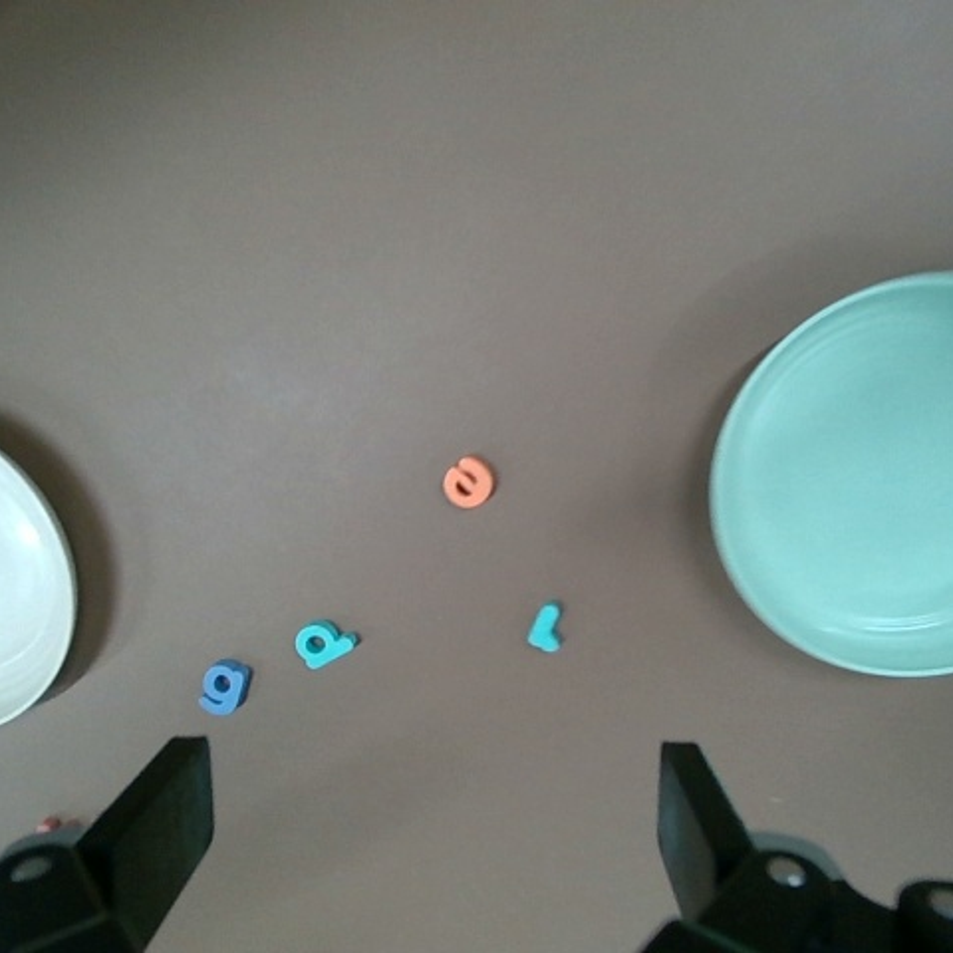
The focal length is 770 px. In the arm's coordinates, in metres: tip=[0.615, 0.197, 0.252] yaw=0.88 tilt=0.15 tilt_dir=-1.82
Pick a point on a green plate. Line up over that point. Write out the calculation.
Green plate: at (918, 481)
Where the gripper would land: (532, 503)
Gap right in the picture ≈ 0.197 m
Gap up in the picture ≈ 0.014 m
Picture right, in the arm's axes = (cos(yaw), sin(yaw)) = (cos(0.88), sin(0.88)) = (0.637, 0.771)
Picture up, in the arm's axes = (-sin(yaw), cos(yaw)) = (-0.771, 0.637)
Move = gap right · picture right + gap up · picture up = 0.197 · (0.637, 0.771) + 0.014 · (-0.771, 0.637) = (0.115, 0.161) m
Target = tip + move = (0.615, 0.197) + (0.115, 0.161) = (0.730, 0.358) m
Length of the move = √(0.115² + 0.161²) = 0.198 m
Lined up to begin with (within 0.02 m)? 0.198 ≥ 0.02, so no
